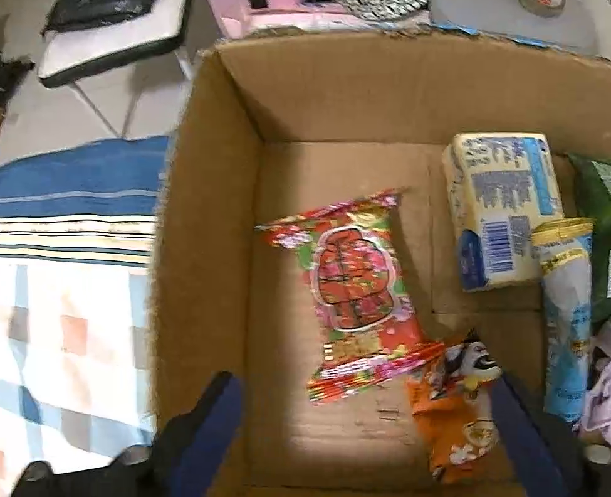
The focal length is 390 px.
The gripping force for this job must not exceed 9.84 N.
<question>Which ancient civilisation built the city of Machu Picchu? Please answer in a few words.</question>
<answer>The Inca civilisation</answer>
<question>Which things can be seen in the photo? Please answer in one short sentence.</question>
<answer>There is a cardboard box holding a red packet, an orange packet, a yellow-and-blue carton and a light-blue pouch, with patterned fabric beside it.</answer>
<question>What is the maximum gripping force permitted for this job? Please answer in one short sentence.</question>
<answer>The maximum permitted gripping force is 9.84 N.</answer>
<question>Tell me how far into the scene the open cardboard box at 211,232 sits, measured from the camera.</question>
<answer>around 20 cm</answer>
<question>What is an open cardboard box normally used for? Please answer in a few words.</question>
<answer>Storing or transporting goods</answer>
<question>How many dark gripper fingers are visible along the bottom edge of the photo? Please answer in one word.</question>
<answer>Two</answer>
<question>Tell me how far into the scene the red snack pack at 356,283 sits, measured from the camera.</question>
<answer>around 22 cm</answer>
